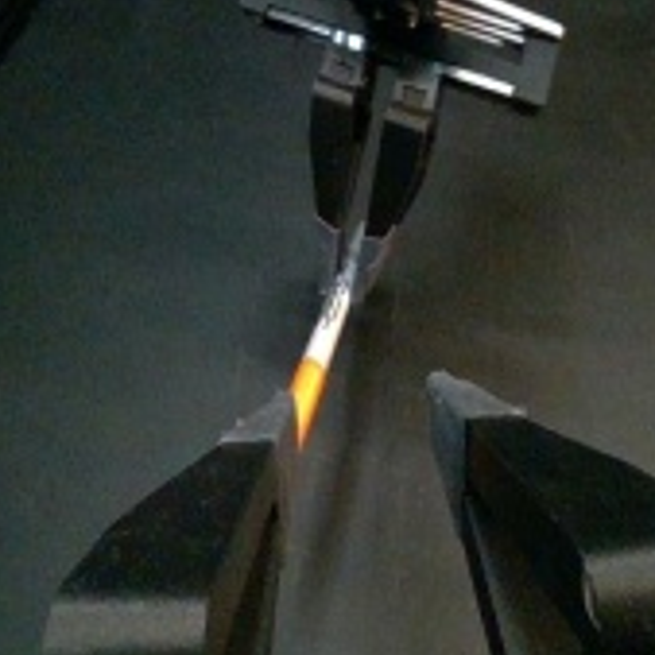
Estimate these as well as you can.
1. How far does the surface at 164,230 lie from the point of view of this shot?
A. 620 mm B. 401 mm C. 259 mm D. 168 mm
B
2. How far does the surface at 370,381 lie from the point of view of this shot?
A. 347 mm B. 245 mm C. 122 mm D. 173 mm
A
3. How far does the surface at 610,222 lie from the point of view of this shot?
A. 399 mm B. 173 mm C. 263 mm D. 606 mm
A
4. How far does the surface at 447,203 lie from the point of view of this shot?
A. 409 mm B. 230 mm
A
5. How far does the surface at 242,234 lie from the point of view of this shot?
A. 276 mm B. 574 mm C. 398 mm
C
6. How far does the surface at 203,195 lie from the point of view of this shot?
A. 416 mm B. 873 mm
A
